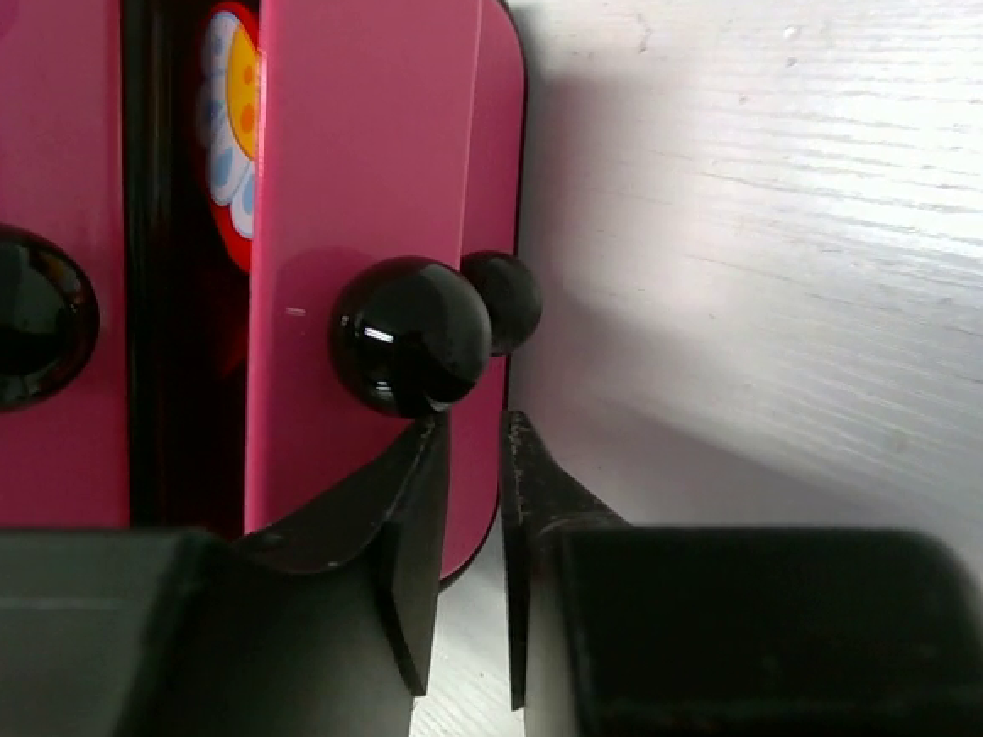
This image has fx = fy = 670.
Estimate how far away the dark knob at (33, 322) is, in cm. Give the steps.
True size ≈ 2.7 cm
Opposite edges: (33, 235), (33, 401)
Size in the image = 401 - 235 = 166 px
Depth = focal length × true size / size in the image = 670 × 2.7 / 166 = 10.9 cm
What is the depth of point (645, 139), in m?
0.192
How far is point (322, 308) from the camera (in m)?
0.129
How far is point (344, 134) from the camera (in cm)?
12.3
